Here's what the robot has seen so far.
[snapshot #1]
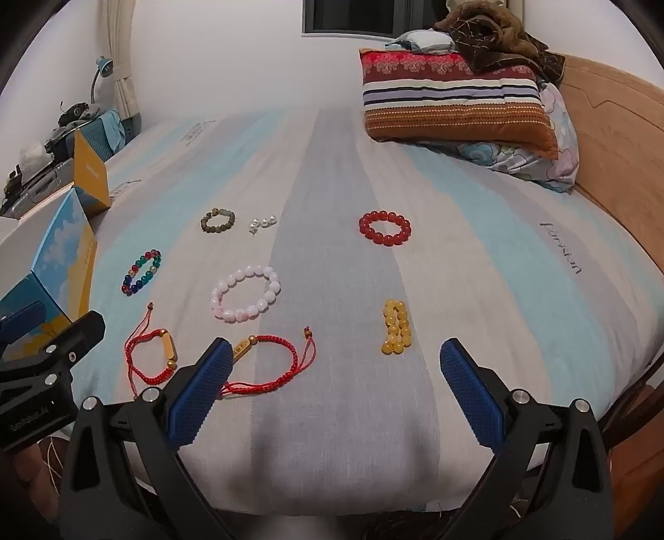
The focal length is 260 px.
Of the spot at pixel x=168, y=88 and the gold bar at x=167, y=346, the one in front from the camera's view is the gold bar at x=167, y=346.
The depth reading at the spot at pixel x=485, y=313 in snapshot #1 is 10 in.
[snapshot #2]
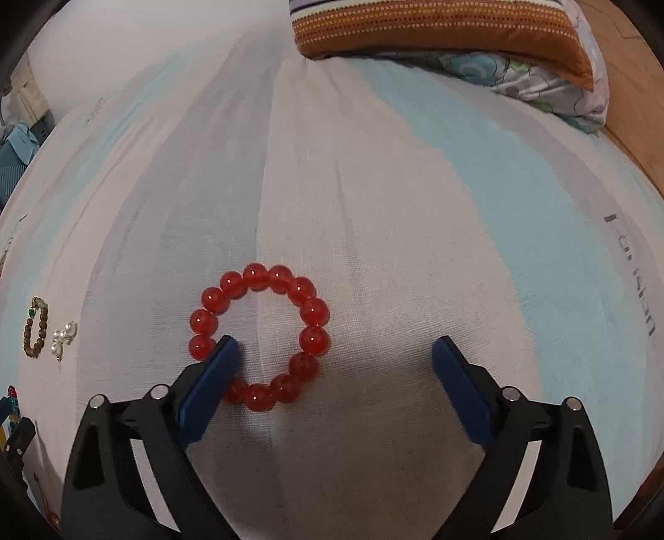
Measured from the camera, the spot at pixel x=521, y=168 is 7 in away.
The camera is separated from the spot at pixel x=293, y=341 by 5 in.
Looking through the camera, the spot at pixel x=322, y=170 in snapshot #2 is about 7 in away.
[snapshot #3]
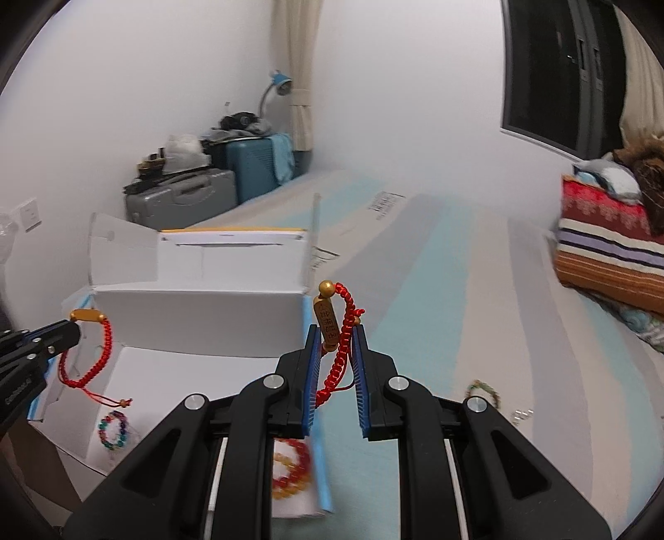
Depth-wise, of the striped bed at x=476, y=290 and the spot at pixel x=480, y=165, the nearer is the striped bed at x=476, y=290.
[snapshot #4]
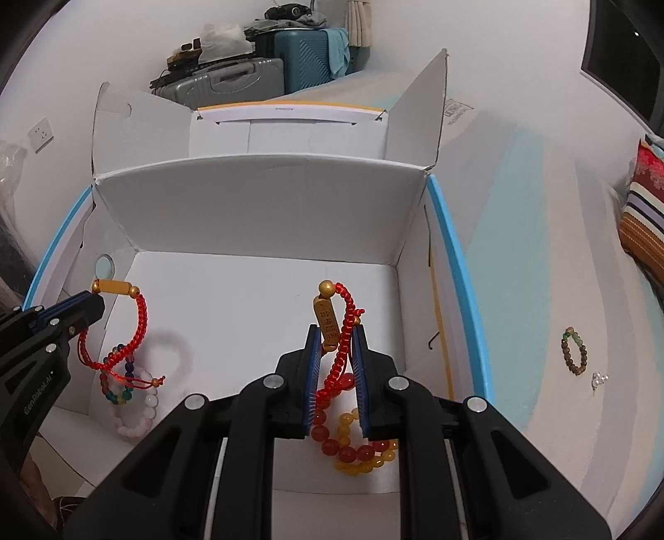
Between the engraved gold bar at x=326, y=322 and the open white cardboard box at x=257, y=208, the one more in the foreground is the engraved gold bar.
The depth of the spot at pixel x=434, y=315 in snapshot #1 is 10 in.
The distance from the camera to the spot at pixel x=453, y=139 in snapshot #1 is 28 in.
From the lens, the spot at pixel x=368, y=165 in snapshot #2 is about 7 in away.
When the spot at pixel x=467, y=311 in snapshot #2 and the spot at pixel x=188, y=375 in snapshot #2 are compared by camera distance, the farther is the spot at pixel x=467, y=311 in snapshot #2.
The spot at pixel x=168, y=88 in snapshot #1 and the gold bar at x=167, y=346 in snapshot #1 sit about 57 in from each other.
